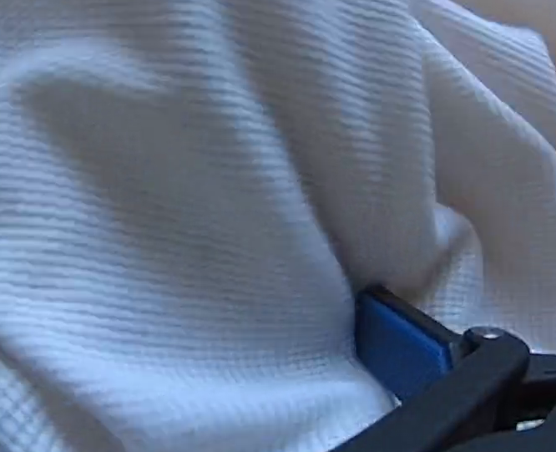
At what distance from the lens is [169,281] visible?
0.10 m

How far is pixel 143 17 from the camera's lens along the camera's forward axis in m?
0.09

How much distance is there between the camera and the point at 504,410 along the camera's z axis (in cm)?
9.2

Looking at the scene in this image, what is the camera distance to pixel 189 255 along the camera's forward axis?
106mm

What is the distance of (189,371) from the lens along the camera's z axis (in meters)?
0.10

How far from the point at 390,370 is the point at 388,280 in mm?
20

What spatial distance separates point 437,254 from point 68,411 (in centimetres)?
8.3

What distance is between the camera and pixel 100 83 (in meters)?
0.09

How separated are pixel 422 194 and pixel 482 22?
48 millimetres

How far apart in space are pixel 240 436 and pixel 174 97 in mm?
57

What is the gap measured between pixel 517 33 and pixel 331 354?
8.8cm

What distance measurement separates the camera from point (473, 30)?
136 mm

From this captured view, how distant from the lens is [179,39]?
9.5 cm

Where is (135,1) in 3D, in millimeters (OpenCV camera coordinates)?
(-22, -36, 94)

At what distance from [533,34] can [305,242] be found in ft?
0.28

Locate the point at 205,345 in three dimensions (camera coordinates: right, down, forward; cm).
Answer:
(-1.2, 2.1, 10.7)

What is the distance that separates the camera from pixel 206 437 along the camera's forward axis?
3.83 inches

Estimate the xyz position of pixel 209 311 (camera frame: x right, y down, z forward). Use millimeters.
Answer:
(-12, 15, 108)
